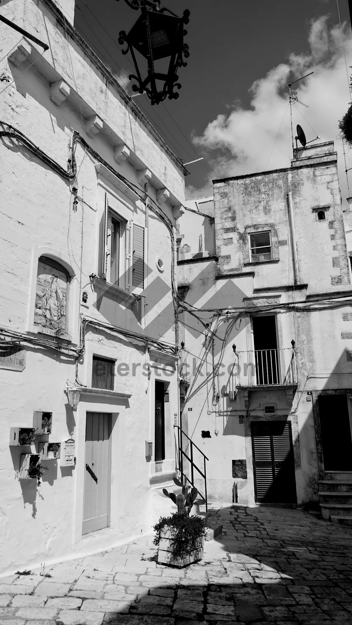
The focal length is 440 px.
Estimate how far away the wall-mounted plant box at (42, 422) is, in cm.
584.8
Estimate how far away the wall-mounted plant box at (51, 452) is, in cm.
589.8
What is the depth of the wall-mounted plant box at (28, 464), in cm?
542.2
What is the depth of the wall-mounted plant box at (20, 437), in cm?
536.7
